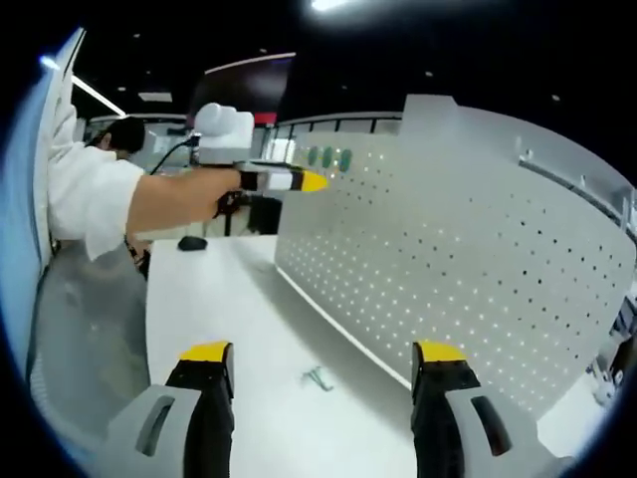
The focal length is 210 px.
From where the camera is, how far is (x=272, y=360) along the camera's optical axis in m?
0.296

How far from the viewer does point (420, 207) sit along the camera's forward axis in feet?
0.880

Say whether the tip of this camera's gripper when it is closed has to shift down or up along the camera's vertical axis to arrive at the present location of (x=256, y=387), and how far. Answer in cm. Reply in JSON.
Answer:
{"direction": "down", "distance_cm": 14.6}

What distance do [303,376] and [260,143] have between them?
5728mm

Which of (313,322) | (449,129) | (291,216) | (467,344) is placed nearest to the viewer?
(467,344)

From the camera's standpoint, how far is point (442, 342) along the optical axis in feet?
0.805

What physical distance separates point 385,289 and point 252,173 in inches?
10.15

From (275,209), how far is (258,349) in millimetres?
2644

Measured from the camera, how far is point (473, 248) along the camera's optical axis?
0.703 feet

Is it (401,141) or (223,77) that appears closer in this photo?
(401,141)

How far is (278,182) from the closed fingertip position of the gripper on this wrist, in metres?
0.201

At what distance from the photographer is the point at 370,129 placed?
364.9 cm

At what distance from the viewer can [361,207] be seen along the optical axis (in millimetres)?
349

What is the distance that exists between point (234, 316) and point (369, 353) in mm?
265

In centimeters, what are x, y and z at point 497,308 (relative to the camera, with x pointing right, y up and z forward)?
(21.8, -7.7, 18.7)

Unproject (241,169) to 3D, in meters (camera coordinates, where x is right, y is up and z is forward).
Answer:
(-0.096, 0.091, 0.226)

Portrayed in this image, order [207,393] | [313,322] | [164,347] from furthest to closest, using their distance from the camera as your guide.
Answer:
1. [313,322]
2. [164,347]
3. [207,393]

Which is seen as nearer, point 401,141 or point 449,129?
point 401,141

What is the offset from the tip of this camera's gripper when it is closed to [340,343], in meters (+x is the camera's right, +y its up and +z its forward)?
(0.024, -0.128, 0.242)

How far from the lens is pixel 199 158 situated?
20.3cm

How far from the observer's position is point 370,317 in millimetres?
345

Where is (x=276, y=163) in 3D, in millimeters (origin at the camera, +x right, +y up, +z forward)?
(-68, 122, 291)

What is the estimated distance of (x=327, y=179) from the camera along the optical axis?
405mm

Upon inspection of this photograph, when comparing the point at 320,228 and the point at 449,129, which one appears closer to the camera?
the point at 320,228

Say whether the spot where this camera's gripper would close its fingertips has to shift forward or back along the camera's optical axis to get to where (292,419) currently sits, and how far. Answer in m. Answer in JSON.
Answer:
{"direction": "forward", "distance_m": 0.077}

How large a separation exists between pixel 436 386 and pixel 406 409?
0.279 m

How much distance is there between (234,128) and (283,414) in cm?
36.0
